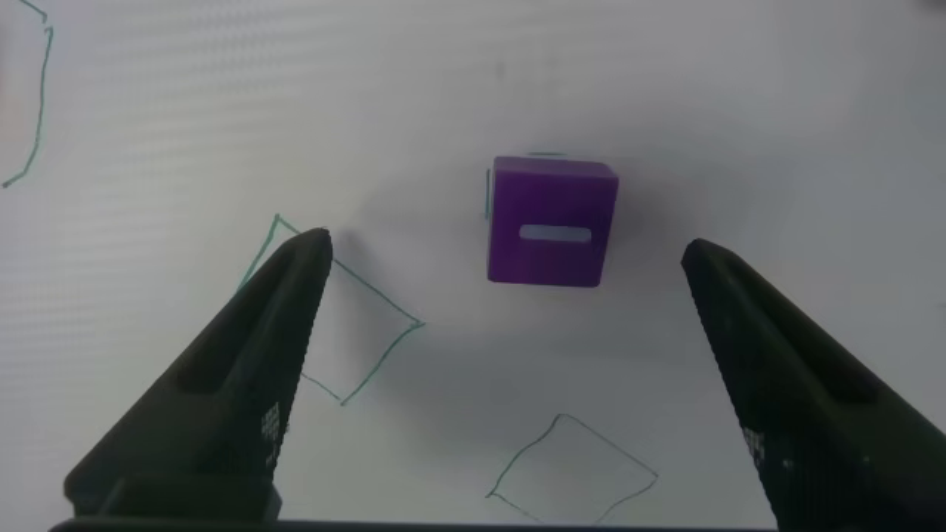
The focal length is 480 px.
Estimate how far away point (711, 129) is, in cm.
12.3
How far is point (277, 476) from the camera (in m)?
0.18
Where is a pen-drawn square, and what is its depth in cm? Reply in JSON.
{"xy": [572, 475], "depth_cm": 17.8}
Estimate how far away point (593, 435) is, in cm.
16.9
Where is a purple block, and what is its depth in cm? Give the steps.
Position in the image: (553, 192)
Opposite edges: (549, 285), (556, 159)
Apparent size = √((556 - 549)² + (285 - 159)²) = 126 px
Physical size ≈ 3.2 cm
Distance = focal length · physical size / apparent size = 480 · 3.2 / 126 = 12.2 cm
